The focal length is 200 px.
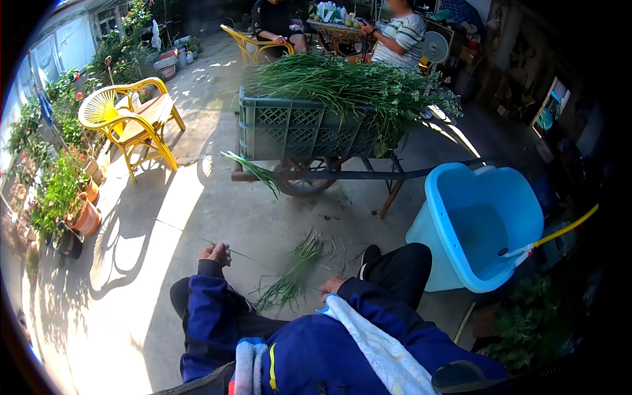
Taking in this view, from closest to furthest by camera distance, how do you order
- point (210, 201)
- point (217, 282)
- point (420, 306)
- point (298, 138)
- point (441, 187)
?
point (217, 282), point (298, 138), point (420, 306), point (210, 201), point (441, 187)

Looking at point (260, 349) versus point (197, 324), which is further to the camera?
point (197, 324)

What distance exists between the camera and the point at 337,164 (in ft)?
3.165

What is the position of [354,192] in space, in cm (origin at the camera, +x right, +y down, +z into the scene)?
(31.8, -2.6, 127.4)

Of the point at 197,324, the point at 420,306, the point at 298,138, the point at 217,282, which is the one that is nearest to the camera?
the point at 197,324

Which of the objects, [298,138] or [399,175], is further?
[399,175]

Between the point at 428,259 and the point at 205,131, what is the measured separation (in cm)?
184.5

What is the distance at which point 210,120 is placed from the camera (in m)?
1.707

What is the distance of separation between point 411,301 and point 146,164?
200.8cm

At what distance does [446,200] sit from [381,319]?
2128 millimetres

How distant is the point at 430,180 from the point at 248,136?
687mm

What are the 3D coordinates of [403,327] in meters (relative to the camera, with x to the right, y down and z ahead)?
(0.223, 0.293, 0.347)

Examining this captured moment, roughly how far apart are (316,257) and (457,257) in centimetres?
67.8

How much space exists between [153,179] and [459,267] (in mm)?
1914

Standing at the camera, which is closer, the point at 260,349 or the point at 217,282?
the point at 260,349

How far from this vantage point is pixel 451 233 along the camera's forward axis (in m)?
0.544

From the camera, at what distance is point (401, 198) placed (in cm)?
117.3

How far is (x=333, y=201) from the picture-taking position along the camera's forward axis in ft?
4.018

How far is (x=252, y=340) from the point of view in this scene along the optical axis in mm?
307

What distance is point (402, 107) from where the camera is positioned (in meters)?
0.629

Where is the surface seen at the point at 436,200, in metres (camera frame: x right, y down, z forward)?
(0.469, 0.012, 0.615)

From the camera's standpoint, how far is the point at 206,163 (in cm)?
140.3

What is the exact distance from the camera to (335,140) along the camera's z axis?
2.405 feet
